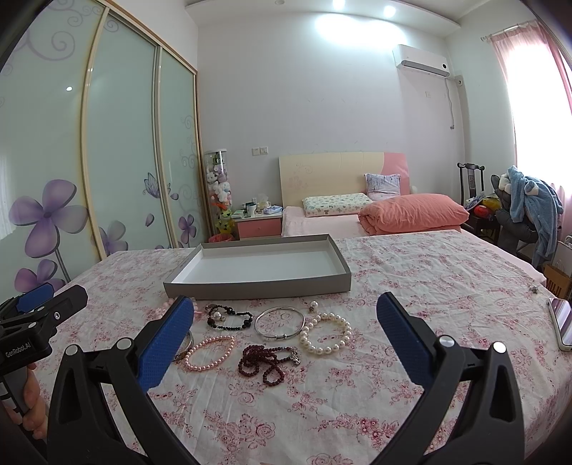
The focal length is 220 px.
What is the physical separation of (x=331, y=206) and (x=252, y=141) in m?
1.135

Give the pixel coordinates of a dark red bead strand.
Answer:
[267,358]

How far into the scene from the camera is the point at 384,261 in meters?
0.430

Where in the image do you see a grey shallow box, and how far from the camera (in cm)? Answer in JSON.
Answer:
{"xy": [257, 288], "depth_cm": 33.8}

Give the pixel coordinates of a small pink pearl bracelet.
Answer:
(209, 352)

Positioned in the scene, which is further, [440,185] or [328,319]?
[440,185]

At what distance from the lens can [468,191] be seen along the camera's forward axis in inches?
74.66

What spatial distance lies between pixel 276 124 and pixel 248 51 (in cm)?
104.8

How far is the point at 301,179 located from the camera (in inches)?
90.72

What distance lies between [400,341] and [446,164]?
3.153 meters

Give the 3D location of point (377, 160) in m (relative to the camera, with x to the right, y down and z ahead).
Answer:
(1.030, -0.805, 2.226)

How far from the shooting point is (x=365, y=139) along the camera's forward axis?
2.224m

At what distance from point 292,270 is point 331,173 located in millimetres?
2036

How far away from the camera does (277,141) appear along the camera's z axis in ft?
7.429

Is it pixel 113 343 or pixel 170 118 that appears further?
pixel 170 118

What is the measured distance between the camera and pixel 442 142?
2.166 m

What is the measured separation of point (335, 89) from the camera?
2064 millimetres

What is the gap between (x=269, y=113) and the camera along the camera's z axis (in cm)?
217.3

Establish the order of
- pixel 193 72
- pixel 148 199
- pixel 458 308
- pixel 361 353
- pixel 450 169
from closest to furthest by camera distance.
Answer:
pixel 361 353 < pixel 458 308 < pixel 148 199 < pixel 193 72 < pixel 450 169

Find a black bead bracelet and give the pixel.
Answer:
[228,318]

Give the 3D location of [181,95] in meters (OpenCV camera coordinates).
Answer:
(-1.061, -1.394, 1.750)

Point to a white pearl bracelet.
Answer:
(325, 332)

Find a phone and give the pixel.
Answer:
[561, 323]
